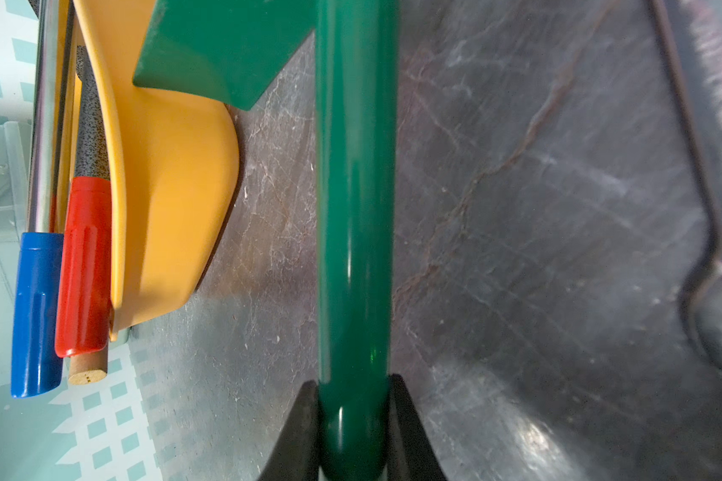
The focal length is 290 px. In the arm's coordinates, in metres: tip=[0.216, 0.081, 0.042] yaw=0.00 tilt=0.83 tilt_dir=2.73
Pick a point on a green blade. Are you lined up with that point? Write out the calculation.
Green blade: pixel (218, 46)
Where the gripper would land, going straight down: (408, 360)
Error right in the image ≈ -0.079 m
Error up in the image ≈ 0.124 m
Image right, in the arm's axes = (cos(yaw), sin(yaw)) = (cos(0.00), sin(0.00)) = (1.000, 0.000)
Image up, in the arm's axes = (-sin(yaw), cos(yaw)) = (0.000, 1.000)
Move = error right · image right + error up · image up = -0.079 · (1.000, 0.000) + 0.124 · (0.000, 1.000) = (-0.079, 0.124) m
Goal = tip + move = (0.216, 0.081) + (-0.079, 0.124) = (0.137, 0.205) m
Length of the move = √((-0.079)² + 0.124²) = 0.147 m
Lined up (within 0.02 m)? 0.147 ≥ 0.02, so no
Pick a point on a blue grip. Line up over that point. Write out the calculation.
Blue grip: pixel (35, 360)
Where the gripper would land, going straight down: (408, 360)
Error right in the image ≈ -0.232 m
Error up in the image ≈ -0.050 m
Image right, in the arm's axes = (cos(yaw), sin(yaw)) = (cos(0.00), sin(0.00)) = (1.000, 0.000)
Image up, in the arm's axes = (-sin(yaw), cos(yaw)) = (0.000, 1.000)
Move = error right · image right + error up · image up = -0.232 · (1.000, 0.000) + (-0.050) · (0.000, 1.000) = (-0.232, -0.050) m
Goal = tip + move = (0.216, 0.081) + (-0.232, -0.050) = (-0.016, 0.031) m
Length of the move = √((-0.232)² + (-0.050)²) = 0.237 m
Already lined up (within 0.02 m)? 0.237 ≥ 0.02, so no
